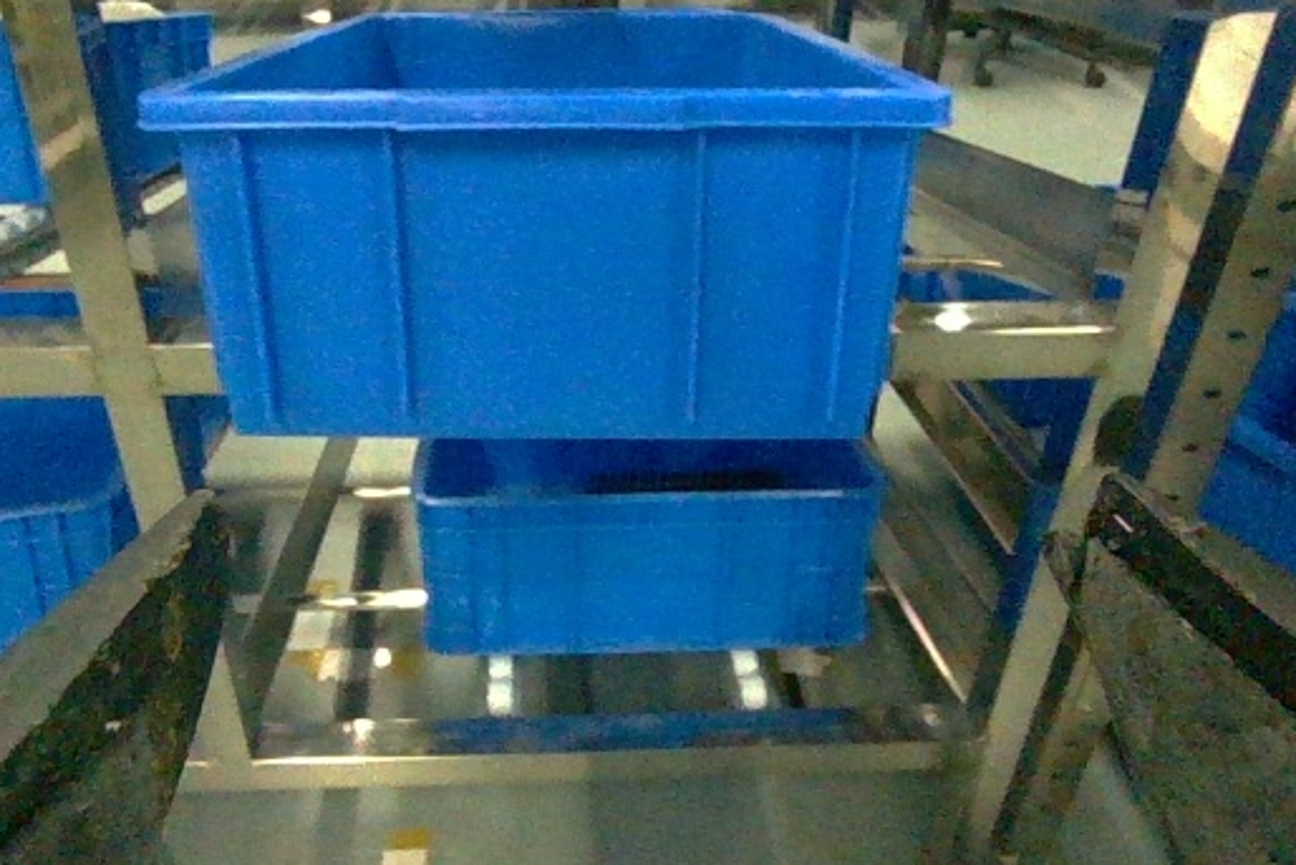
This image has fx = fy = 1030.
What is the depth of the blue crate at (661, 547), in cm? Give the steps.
Actual span ≈ 40.2 cm
Opposite edges: (421, 546), (868, 549)
Span in the image = √((868 − 421)² + (549 − 546)²) = 447 px
Depth = focal length × actual span ÷ span in the image = 1030 × 40.2 ÷ 447 = 92.6 cm
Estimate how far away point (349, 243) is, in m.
0.464
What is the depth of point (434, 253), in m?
0.465
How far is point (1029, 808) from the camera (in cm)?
100.1
